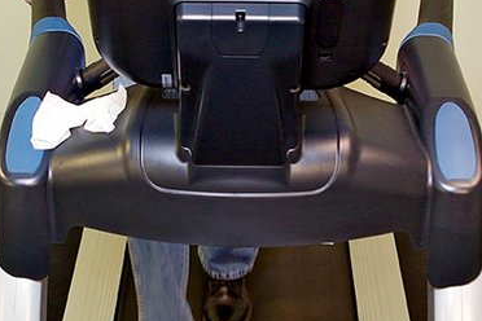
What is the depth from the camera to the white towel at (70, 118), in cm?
119.3
